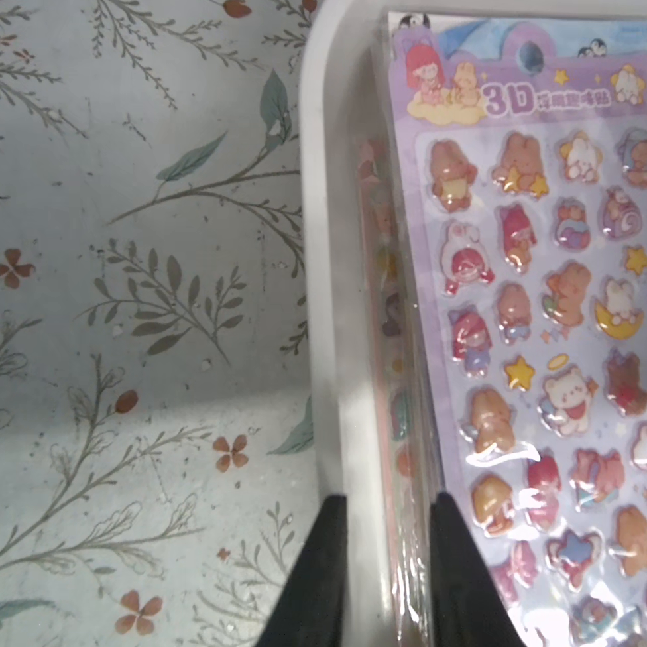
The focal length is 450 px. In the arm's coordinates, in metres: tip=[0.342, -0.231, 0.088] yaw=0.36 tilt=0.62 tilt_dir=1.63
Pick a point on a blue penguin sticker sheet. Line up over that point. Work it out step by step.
Blue penguin sticker sheet: at (583, 433)
Where the gripper would land: (347, 437)
Offset right in the picture: about 0.062 m
Offset up in the picture: about 0.009 m
Picture right, in the arm's axes = (cos(yaw), sin(yaw)) = (cos(0.36), sin(0.36)) = (0.936, 0.352)
Picture up, in the arm's axes = (-sin(yaw), cos(yaw)) = (-0.352, 0.936)
Move = offset right * picture right + offset up * picture up = 0.062 * (0.936, 0.352) + 0.009 * (-0.352, 0.936) = (0.055, 0.030) m
Target = tip + move = (0.342, -0.231) + (0.055, 0.030) = (0.397, -0.201) m
Distance to move = sqrt(0.055^2 + 0.030^2) = 0.063 m
Lined up before moving (within 0.02 m)? 0.063 >= 0.02, so no
